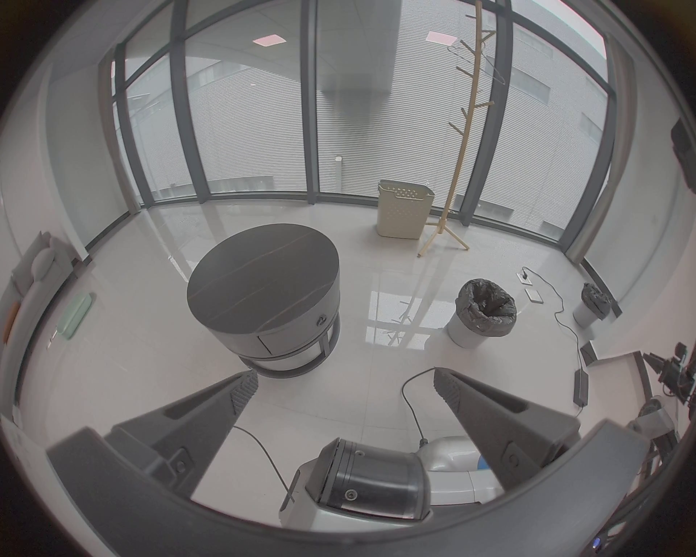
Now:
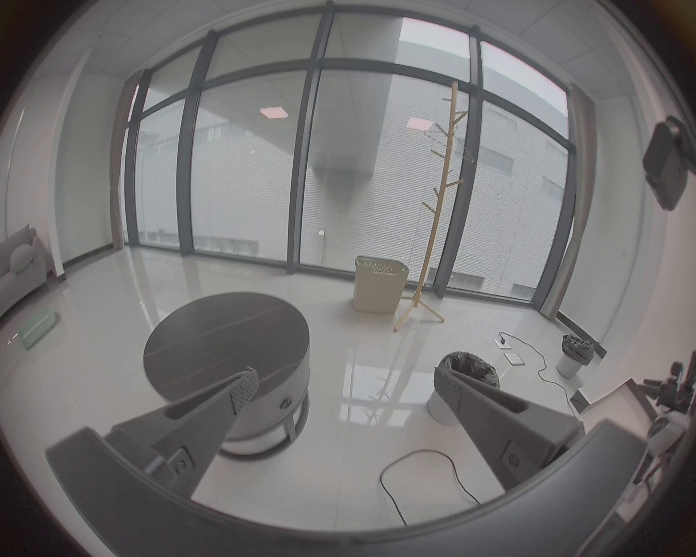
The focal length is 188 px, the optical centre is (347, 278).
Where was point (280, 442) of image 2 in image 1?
[316, 357]
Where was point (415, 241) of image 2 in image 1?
[441, 165]
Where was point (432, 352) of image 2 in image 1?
[454, 279]
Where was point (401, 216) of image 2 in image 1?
[425, 137]
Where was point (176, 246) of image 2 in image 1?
[192, 196]
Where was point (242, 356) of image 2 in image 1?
[277, 283]
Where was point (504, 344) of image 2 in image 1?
[525, 279]
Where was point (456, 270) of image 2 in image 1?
[483, 199]
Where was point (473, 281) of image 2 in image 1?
[501, 212]
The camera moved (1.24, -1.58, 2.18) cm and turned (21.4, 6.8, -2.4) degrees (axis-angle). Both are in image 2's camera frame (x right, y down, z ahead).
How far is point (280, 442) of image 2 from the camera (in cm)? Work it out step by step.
Same point in image 1: (316, 357)
Lens distortion: too large to triangulate
Depth ≈ 48.9 cm
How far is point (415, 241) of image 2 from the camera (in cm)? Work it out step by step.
Same point in image 1: (441, 165)
Lens distortion: too large to triangulate
Depth ≈ 172.1 cm
